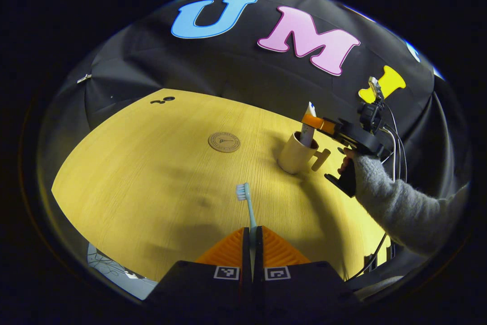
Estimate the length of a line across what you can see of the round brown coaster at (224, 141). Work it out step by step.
Physical size ≈ 9.7 cm
Opposite edges: (207, 141), (240, 143)
Apparent size = √((240 - 207)² + (143 - 141)²) = 33 px
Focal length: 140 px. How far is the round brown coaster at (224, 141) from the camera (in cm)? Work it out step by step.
Depth = focal length · physical size / apparent size = 140 · 9.7 / 33 = 41.2 cm
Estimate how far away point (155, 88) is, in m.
0.512
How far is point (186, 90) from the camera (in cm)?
57.1
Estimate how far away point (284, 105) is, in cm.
60.9
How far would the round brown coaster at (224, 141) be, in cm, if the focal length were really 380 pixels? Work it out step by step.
Depth = focal length · physical size / apparent size = 380 · 9.7 / 33 = 111.7 cm
